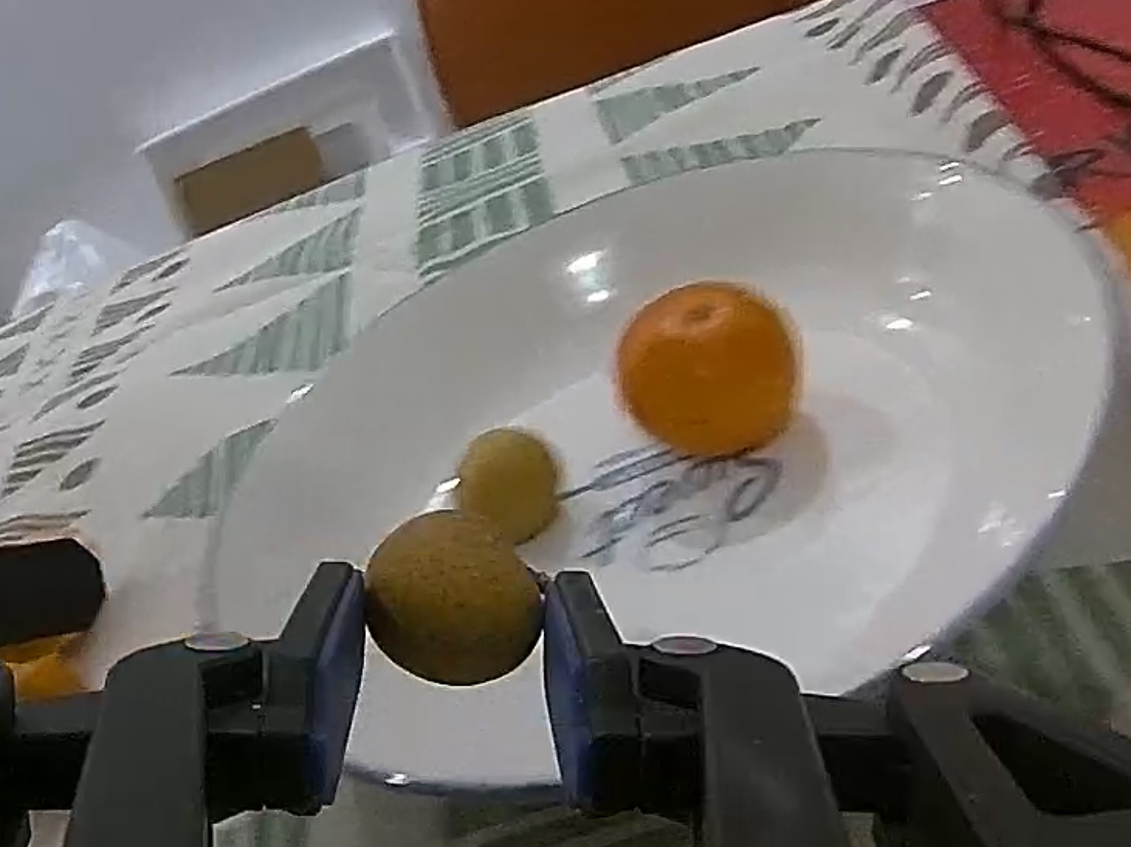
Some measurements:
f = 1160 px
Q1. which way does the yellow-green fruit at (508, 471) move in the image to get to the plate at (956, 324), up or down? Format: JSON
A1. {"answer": "up"}

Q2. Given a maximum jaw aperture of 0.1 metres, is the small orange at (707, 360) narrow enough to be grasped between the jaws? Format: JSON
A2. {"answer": true}

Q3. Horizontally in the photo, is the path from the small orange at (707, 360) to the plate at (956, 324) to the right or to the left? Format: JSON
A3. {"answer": "right"}

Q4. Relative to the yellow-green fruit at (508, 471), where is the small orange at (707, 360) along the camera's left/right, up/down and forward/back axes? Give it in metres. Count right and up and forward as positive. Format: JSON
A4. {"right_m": 0.044, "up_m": 0.026, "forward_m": -0.013}

